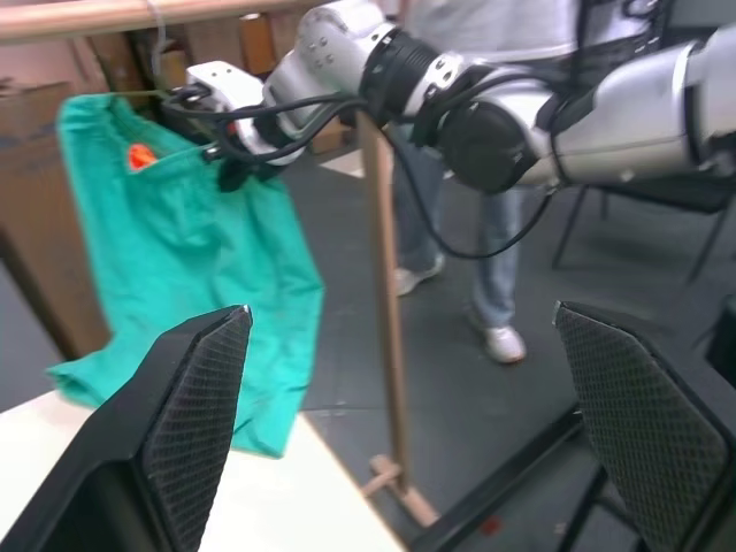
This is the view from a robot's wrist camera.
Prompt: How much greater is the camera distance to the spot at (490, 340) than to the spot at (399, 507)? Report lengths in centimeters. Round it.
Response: 37

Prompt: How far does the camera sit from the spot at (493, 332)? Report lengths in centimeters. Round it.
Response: 136

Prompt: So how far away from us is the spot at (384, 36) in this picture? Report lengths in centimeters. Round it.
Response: 31

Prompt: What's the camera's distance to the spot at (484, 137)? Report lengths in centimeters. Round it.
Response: 30

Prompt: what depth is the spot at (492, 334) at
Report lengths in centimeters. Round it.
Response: 136

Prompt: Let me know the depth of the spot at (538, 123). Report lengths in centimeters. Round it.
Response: 29

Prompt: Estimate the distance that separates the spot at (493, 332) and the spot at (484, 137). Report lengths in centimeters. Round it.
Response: 113

